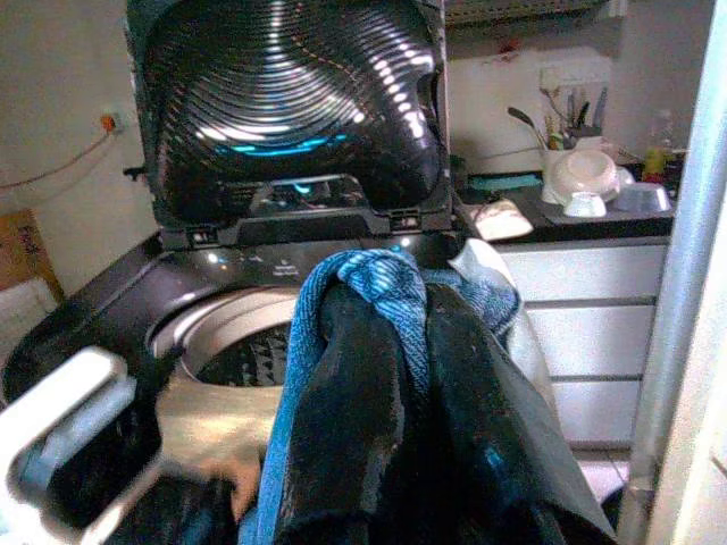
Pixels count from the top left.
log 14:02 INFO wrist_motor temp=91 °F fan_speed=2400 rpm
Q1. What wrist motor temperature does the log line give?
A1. 91 °F

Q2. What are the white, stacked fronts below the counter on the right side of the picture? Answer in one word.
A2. Drawers

Q3. Hey, which is nearer the camera, the spot at x=392, y=186 or the spot at x=122, y=452?
A3. the spot at x=122, y=452

Q4. What is the distance between the camera and the spot at x=379, y=288? No need to be exact.
A4. 8 centimeters

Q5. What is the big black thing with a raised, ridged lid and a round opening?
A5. A top-loading washing machine

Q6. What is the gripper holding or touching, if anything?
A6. The gripper is holding a blue cloth.

